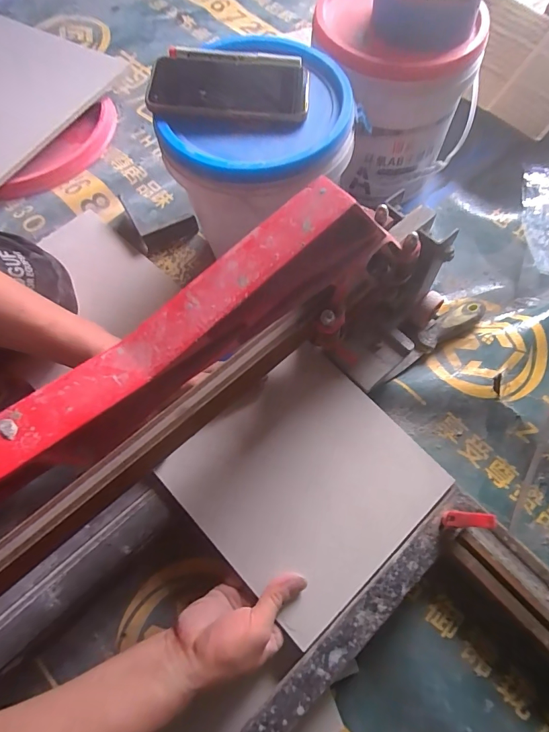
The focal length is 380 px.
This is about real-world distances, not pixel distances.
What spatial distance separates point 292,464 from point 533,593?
27.3cm

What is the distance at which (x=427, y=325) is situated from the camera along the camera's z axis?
50.7 cm

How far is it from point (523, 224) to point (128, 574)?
709mm

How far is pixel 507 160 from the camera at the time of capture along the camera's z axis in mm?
630

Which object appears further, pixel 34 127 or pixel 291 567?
pixel 34 127

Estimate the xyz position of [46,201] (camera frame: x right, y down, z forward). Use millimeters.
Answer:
(-344, -250, 655)

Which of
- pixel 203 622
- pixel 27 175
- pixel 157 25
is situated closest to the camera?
pixel 203 622

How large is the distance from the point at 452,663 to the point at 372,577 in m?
0.132

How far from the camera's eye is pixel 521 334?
48.2 cm

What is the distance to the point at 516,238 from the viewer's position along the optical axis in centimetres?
55.0

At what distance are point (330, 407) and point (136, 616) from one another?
303 mm

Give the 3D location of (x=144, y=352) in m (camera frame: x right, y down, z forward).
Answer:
(-0.077, -0.007, 0.248)

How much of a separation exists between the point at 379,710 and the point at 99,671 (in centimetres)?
26.4

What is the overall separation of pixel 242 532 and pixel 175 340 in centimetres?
23.4

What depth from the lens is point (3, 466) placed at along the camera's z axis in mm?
215

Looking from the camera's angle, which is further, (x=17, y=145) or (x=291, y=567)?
(x=17, y=145)

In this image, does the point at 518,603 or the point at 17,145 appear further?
the point at 17,145

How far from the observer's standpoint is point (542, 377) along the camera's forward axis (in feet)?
1.496

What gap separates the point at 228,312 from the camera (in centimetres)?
24.9

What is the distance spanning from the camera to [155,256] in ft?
1.980

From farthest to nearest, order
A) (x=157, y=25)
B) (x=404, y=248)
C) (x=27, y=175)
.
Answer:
(x=157, y=25) → (x=27, y=175) → (x=404, y=248)

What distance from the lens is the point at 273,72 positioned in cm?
42.5

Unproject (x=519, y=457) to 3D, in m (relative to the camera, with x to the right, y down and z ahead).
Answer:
(0.301, 0.113, 0.427)
